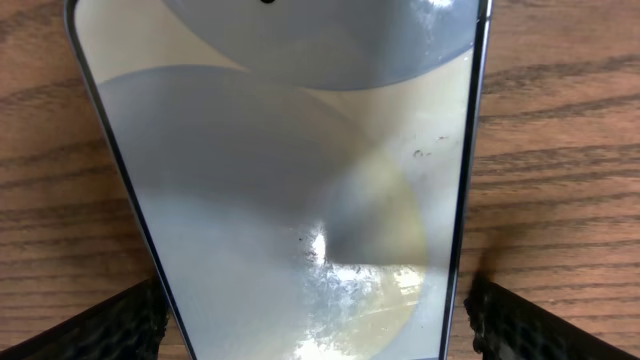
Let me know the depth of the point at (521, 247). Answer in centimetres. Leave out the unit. 8.4
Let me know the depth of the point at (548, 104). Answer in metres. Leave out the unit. 0.068
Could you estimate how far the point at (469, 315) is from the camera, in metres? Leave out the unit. 0.096
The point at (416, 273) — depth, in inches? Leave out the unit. 3.2
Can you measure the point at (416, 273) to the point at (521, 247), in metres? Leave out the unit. 0.030
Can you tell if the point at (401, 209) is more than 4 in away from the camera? No.
